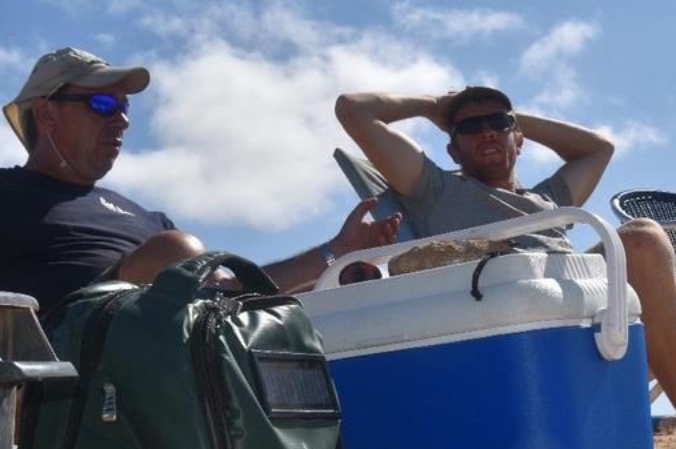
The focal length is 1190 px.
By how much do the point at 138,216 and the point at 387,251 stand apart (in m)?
0.96

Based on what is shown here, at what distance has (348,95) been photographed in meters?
4.01

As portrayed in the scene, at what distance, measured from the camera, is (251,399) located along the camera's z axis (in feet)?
6.55

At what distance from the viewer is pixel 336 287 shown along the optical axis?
8.41 feet

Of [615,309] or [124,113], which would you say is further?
[124,113]

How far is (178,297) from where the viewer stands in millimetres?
2041

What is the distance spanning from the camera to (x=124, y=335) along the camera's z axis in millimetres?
2006

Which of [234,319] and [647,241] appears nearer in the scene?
[234,319]

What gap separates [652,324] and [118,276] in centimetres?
160

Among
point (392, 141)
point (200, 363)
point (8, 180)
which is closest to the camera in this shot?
point (200, 363)

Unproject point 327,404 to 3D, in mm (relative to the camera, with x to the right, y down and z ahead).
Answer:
(-19, 326, 2167)

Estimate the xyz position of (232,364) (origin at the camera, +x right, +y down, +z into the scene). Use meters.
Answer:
(-0.17, 0.23, 1.99)

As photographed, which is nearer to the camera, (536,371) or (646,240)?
(536,371)

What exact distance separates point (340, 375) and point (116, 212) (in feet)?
3.65

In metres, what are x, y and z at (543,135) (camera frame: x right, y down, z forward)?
(0.78, -0.34, 4.49)

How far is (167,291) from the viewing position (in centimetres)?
205

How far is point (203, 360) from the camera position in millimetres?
1975

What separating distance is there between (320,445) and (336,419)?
0.24ft

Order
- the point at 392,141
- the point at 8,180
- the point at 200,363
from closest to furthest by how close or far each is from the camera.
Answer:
the point at 200,363 → the point at 8,180 → the point at 392,141

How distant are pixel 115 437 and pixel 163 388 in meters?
0.12

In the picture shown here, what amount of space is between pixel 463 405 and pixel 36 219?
4.35ft

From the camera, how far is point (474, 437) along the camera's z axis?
7.47ft

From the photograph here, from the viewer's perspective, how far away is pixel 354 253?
2821 mm
